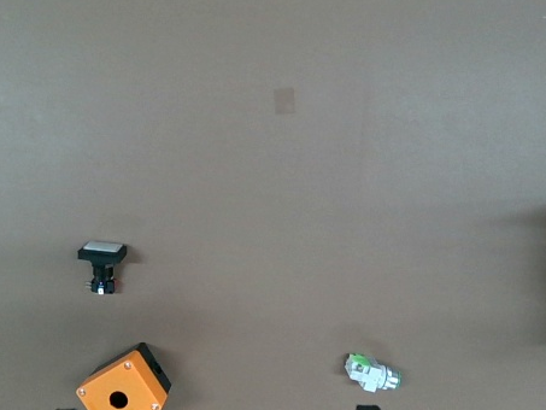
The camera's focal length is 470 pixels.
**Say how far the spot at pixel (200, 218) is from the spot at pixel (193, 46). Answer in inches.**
7.9 inches or so.

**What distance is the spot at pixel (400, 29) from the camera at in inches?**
It's 22.0 inches away.

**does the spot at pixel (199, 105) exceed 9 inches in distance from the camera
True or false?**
True.

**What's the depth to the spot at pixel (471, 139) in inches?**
Close to 22.4 inches.

